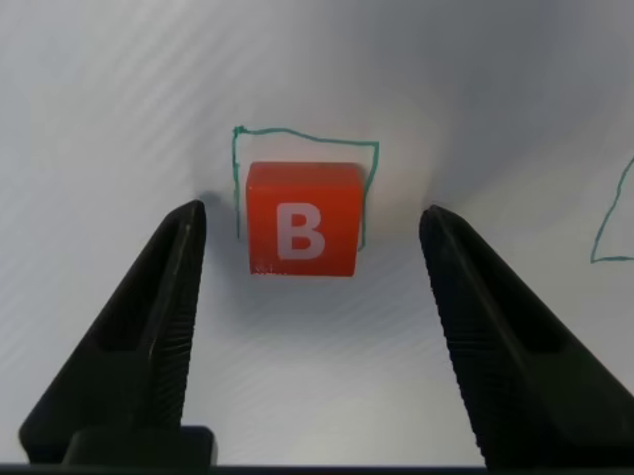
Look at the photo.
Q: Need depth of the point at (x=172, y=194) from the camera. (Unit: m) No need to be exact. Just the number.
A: 0.12
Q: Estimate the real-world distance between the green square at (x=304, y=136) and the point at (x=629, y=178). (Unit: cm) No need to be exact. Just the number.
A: 9
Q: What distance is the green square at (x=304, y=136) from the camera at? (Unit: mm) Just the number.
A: 116
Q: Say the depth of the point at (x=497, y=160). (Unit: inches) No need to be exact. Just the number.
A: 5
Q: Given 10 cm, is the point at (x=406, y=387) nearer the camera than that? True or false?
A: False.
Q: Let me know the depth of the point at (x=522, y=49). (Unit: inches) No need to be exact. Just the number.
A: 4
